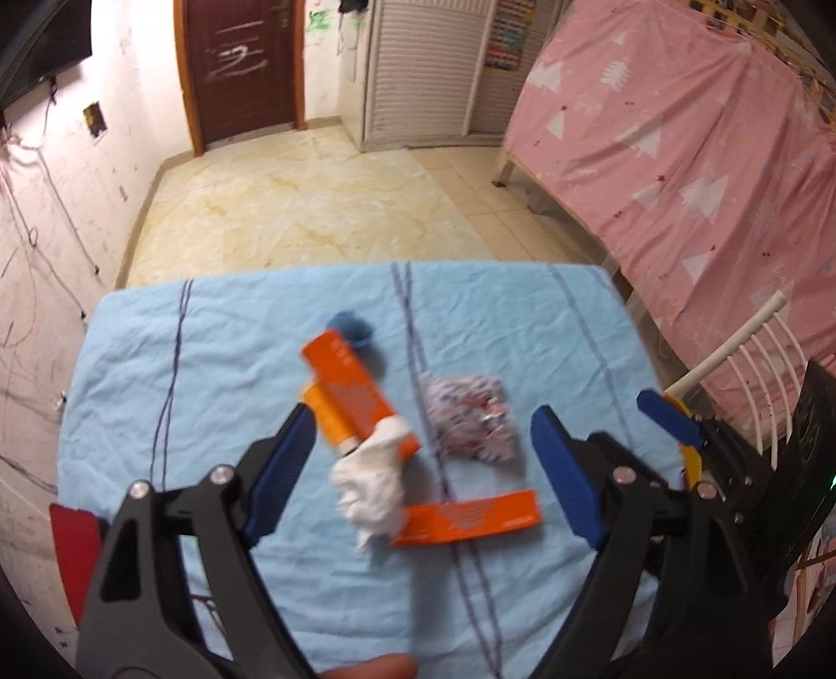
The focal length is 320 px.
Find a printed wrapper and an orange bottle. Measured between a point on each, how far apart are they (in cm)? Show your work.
Printed wrapper: pixel (473, 418), depth ≈ 19.5 cm
Orange bottle: pixel (326, 418), depth ≈ 19.5 cm
Difference in the image plane ≈ 9.4 cm
Depth difference = 19.5 - 19.5 = 0.0 cm
Total distance = sqrt(difference in the image plane^2 + depth difference^2) = sqrt(9.4^2 + 0.0^2) = 9.4 cm
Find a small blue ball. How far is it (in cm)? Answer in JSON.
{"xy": [352, 327], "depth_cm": 21.9}
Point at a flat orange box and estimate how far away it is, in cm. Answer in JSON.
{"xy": [471, 516], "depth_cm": 16.3}
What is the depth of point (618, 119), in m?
0.99
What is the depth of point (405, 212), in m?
1.54
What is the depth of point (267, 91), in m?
1.64
